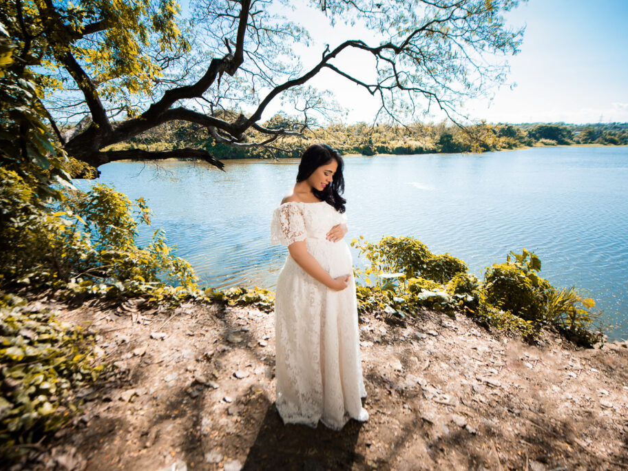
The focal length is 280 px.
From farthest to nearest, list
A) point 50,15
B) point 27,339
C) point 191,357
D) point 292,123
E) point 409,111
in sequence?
point 292,123, point 409,111, point 50,15, point 191,357, point 27,339

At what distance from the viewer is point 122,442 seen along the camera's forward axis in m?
1.84

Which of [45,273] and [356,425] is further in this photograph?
[45,273]

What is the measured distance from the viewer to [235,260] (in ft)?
29.6

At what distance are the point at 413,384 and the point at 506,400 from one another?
857mm

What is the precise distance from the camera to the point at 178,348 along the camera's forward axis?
290 centimetres

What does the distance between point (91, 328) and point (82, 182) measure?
21.2 meters

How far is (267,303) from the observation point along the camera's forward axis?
3.97m

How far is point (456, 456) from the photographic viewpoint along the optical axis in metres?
2.00

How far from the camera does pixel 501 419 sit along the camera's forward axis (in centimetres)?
240

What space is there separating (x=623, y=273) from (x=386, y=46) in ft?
31.2

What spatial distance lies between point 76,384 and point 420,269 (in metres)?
5.34

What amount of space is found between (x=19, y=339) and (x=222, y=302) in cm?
224

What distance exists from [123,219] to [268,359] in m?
3.74

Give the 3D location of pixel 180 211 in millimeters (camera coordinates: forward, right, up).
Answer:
(14754, -7062, 1292)

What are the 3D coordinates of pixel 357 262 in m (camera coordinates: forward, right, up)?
(9.50, 1.49, -0.93)

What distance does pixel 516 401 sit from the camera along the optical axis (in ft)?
8.71

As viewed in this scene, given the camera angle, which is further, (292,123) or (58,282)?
(292,123)

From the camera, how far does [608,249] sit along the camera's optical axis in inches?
386

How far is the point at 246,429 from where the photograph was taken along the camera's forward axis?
6.80ft

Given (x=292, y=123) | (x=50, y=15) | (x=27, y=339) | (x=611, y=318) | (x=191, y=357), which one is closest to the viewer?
(x=27, y=339)

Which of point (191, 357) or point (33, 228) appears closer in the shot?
point (191, 357)

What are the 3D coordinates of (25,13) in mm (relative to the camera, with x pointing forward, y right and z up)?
(4186, -4355, 3346)
